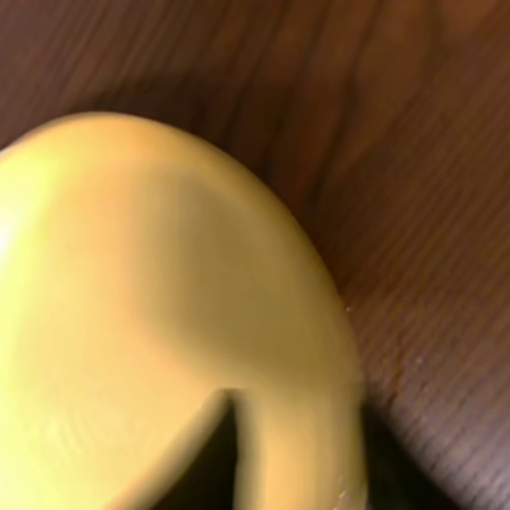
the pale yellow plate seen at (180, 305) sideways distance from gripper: 4 centimetres left
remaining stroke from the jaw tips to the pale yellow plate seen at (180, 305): 7 centimetres
